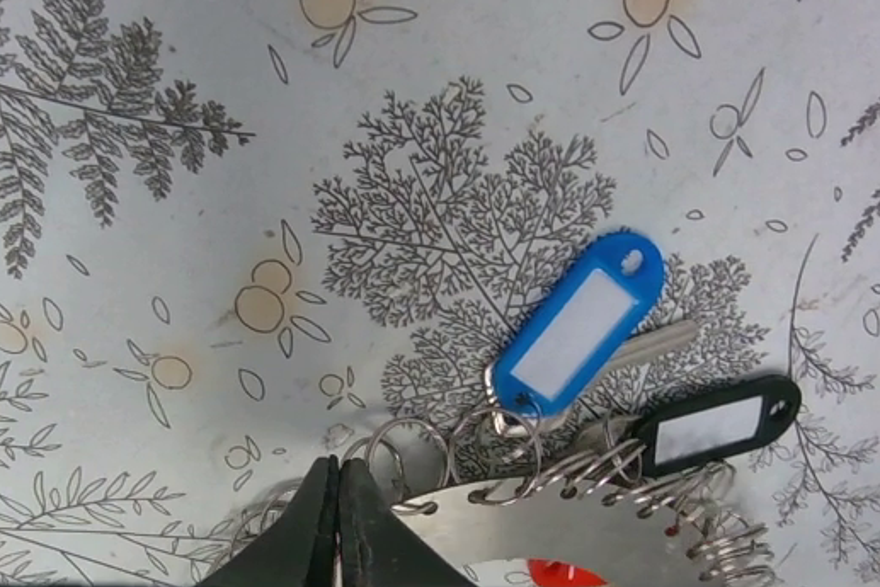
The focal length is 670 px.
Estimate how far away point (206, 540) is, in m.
0.167
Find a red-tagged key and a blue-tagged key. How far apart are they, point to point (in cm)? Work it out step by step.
Red-tagged key: pixel (555, 577), depth ≈ 18.4 cm
Blue-tagged key: pixel (608, 291), depth ≈ 14.8 cm
Gap in the image plane ≈ 7.4 cm
Depth gap = 18.4 - 14.8 = 3.6 cm
Total distance = √(gap in the image plane² + depth gap²) = √(7.4² + 3.6²) = 8.2 cm
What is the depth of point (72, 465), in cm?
15.2
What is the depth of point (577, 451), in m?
0.169
